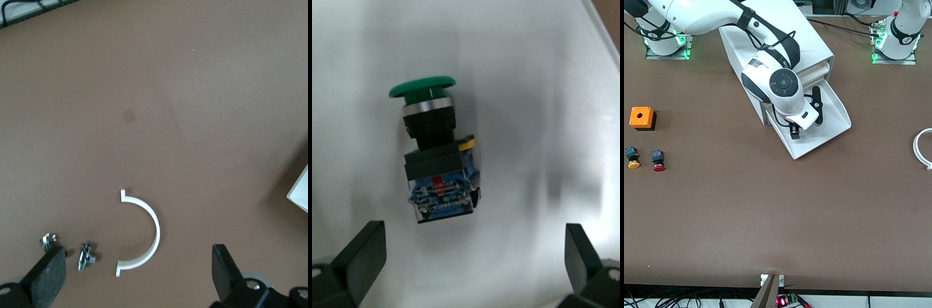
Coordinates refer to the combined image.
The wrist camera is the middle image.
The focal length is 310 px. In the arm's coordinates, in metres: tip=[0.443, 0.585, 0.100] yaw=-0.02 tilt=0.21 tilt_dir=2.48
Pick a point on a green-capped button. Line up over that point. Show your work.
Green-capped button: at (432, 154)
Where the gripper would land: (490, 211)
Gap right in the image ≈ -0.026 m
Gap up in the image ≈ 0.039 m
Image right, in the arm's axes = (cos(yaw), sin(yaw)) = (cos(-0.02), sin(-0.02)) = (1.000, -0.020)
Image up, in the arm's axes = (-sin(yaw), cos(yaw)) = (0.020, 1.000)
Move = gap right × image right + gap up × image up = -0.026 × (1.000, -0.020) + 0.039 × (0.020, 1.000) = (-0.025, 0.040) m
New position = tip + move = (0.443, 0.585) + (-0.025, 0.040) = (0.418, 0.625) m
Length of the move = √((-0.025)² + 0.040²) = 0.047 m
Lined up to begin with (within 0.02 m)? 0.047 ≥ 0.02, so no
